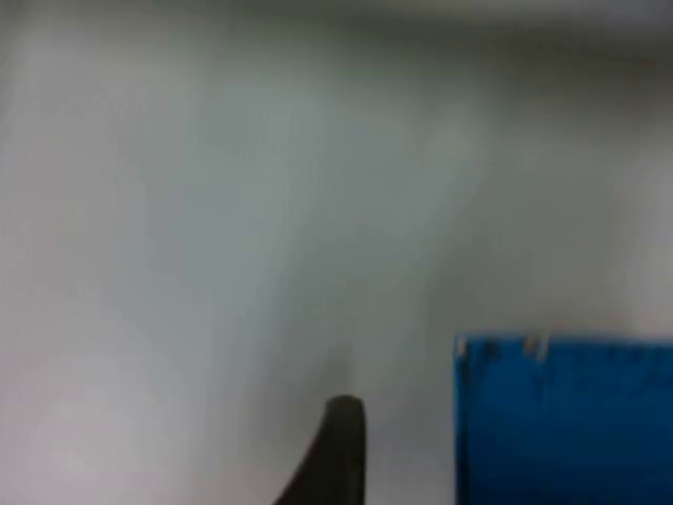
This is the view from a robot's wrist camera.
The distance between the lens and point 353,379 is 20cm.
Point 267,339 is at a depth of 20cm.
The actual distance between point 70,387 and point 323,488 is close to 15cm.
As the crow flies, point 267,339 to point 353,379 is 3cm.
